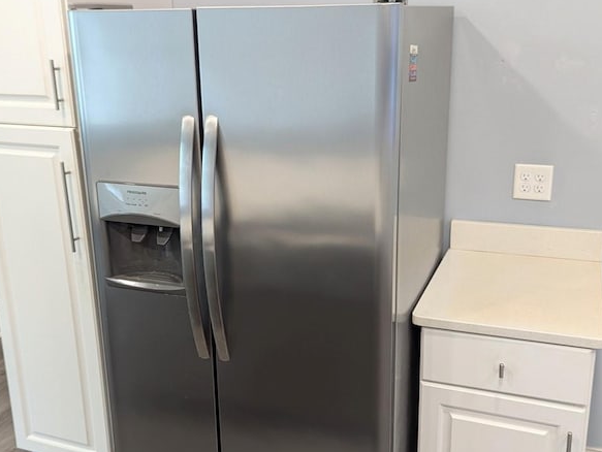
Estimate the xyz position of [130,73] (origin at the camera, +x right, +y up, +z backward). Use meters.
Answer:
(-0.42, 0.38, -1.72)

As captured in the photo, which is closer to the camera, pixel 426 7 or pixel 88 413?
pixel 426 7

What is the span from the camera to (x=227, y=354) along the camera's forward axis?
1.81m

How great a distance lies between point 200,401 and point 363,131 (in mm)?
888

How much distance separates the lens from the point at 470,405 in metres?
1.80

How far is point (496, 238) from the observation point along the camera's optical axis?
221 centimetres

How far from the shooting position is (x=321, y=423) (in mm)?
1777

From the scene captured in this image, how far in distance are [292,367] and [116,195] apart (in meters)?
0.64

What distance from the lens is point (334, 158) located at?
1.57 meters

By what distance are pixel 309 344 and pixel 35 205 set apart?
981 mm

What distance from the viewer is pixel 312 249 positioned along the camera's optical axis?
1.66 meters

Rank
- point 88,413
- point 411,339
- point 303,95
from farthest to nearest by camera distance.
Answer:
point 88,413
point 411,339
point 303,95

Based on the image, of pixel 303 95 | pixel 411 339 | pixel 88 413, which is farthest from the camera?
pixel 88 413

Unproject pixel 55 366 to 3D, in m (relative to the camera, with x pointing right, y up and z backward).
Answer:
(-0.81, -0.46, -2.29)

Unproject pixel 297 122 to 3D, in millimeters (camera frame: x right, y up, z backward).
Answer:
(-7, 235, -1583)

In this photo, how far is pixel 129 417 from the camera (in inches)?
79.8

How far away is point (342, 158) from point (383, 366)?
0.52m

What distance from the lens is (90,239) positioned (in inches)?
82.3

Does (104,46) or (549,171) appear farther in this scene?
(549,171)

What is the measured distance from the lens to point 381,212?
1578mm

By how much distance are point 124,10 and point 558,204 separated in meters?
1.37

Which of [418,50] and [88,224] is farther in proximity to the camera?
[88,224]

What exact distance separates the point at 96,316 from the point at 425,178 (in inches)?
43.0
